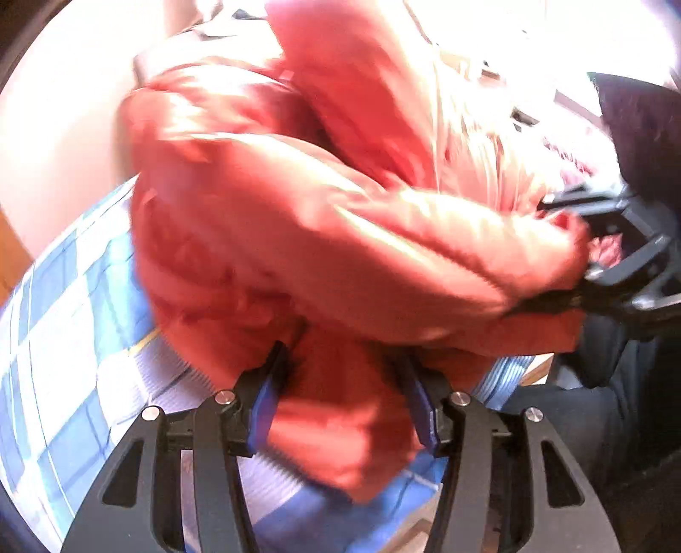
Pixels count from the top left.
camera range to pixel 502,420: 66mm.
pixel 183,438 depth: 61mm.
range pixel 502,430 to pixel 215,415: 90mm.
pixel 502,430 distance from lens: 62mm.
